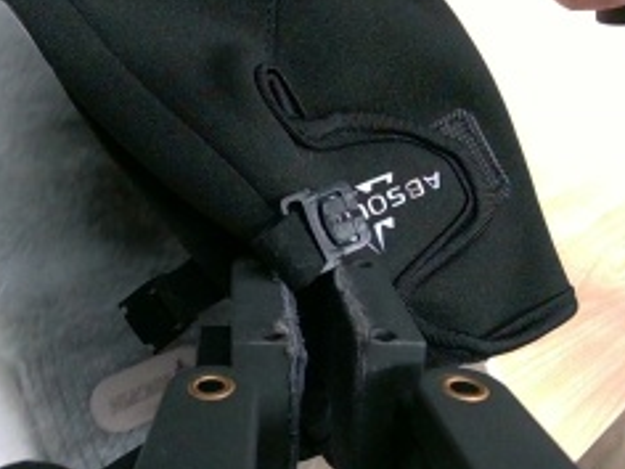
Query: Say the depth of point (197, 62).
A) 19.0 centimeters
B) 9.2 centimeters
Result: B
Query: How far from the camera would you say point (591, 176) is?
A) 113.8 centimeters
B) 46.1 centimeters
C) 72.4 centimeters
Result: B
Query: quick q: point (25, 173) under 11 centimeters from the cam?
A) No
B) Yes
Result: A
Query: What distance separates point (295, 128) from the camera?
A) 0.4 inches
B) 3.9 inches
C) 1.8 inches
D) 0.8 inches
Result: B
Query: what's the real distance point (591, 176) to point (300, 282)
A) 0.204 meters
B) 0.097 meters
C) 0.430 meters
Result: C
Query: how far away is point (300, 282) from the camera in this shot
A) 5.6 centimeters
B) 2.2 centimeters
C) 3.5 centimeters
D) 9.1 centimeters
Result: D
